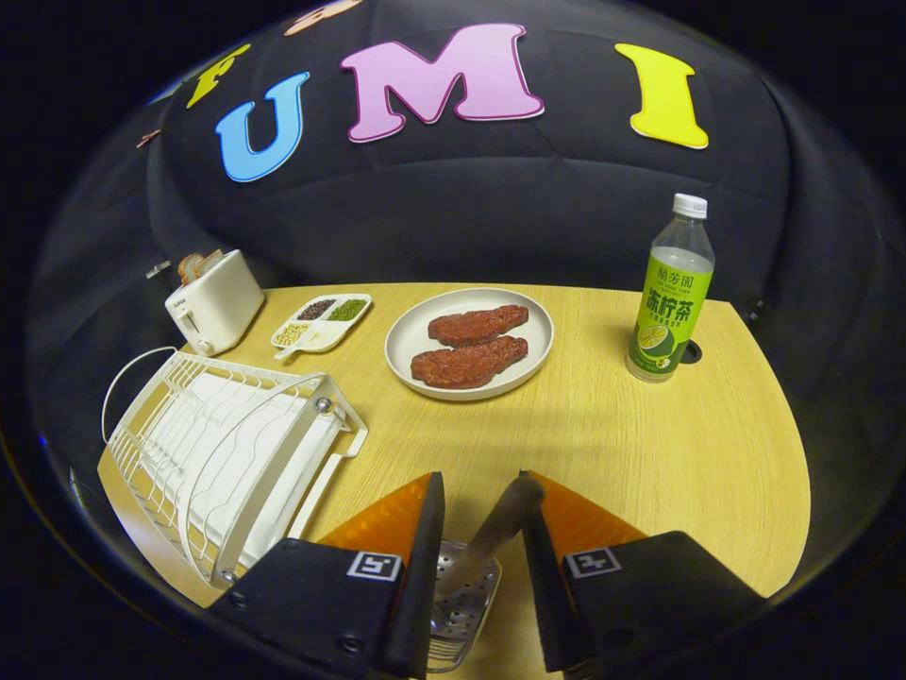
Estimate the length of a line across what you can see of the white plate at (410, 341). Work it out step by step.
Real size ≈ 19.4 cm
Edges: (387, 359), (553, 329)
Size in pixels = sqrt((553 - 387)^2 + (359 - 329)^2) = 169 px
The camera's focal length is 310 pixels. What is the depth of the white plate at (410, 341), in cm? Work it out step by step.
Distance from the camera = focal length * real size / size in pixels = 310 * 19.4 / 169 = 35.6 cm
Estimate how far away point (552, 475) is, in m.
0.23
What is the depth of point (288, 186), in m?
0.46
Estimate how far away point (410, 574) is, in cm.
6.4
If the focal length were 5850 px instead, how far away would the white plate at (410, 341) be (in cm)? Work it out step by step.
Distance from the camera = focal length * real size / size in pixels = 5850 * 19.4 / 169 = 671.5 cm
